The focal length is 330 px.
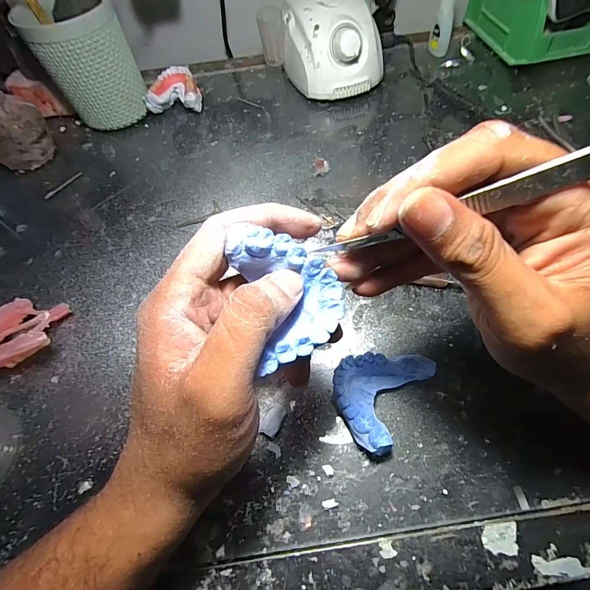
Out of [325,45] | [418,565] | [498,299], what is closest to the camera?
[498,299]

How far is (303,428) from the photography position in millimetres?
223

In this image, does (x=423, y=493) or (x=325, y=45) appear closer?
(x=423, y=493)

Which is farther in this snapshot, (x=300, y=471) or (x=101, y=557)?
(x=300, y=471)

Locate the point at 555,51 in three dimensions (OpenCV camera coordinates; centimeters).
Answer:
(31.4, -29.2, 39.4)

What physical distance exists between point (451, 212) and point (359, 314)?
157mm

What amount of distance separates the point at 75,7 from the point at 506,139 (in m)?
0.429

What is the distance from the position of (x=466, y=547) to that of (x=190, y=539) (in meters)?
0.161

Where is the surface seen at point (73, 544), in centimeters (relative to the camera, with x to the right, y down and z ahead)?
(-9.0, 10.2, 13.7)

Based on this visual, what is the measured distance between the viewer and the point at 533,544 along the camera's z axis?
0.580 feet

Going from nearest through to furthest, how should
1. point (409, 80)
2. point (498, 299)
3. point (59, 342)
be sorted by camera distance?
point (498, 299), point (59, 342), point (409, 80)

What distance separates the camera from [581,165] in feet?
0.339

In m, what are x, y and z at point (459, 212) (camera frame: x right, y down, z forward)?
(0.057, -0.028, 0.113)

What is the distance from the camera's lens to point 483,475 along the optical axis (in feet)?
0.642

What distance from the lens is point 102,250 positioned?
1.073ft

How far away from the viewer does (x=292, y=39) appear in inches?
16.09

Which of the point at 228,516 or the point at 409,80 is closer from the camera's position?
the point at 228,516

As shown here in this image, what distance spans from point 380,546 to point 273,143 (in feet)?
1.277

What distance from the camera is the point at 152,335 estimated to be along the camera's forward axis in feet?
0.448

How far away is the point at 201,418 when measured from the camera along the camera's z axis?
118mm

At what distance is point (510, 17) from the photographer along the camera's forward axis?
1.377 feet

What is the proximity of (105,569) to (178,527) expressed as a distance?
30 millimetres

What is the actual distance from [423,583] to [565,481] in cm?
10.7
